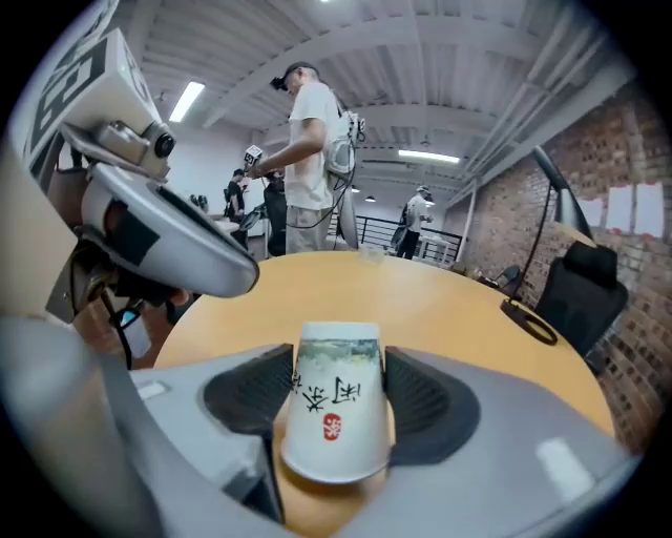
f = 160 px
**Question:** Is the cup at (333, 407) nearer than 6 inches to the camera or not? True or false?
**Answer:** true

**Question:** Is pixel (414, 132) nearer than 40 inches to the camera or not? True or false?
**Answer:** false

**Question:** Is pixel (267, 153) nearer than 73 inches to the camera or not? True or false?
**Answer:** false

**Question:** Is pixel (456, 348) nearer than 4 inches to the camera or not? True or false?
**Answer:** false

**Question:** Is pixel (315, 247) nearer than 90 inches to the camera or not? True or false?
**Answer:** true

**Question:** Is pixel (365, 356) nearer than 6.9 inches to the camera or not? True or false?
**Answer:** true

